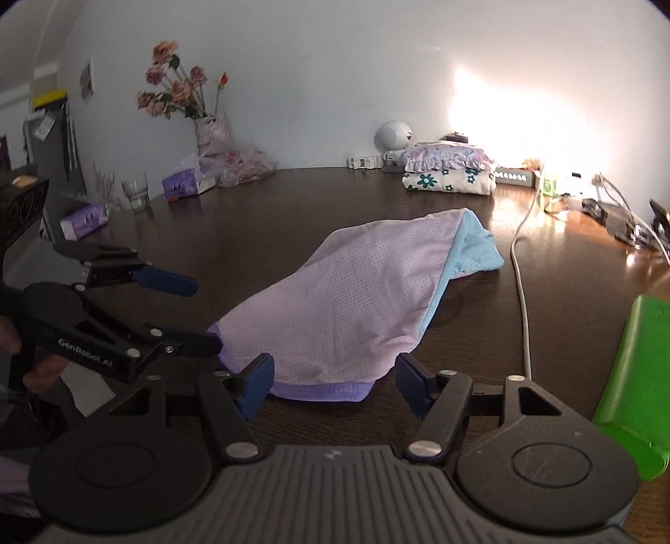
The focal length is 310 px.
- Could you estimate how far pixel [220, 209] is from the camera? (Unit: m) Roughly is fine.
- Its depth is about 0.64 m.
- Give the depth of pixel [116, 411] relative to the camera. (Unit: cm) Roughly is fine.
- 6 cm from the camera.
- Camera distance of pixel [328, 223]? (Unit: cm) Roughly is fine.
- Roughly 46 cm from the viewpoint.
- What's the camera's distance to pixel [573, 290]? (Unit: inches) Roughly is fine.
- I'd estimate 10 in.
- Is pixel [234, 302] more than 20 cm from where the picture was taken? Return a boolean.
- True
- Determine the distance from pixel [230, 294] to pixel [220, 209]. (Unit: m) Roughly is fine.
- About 0.40 m.
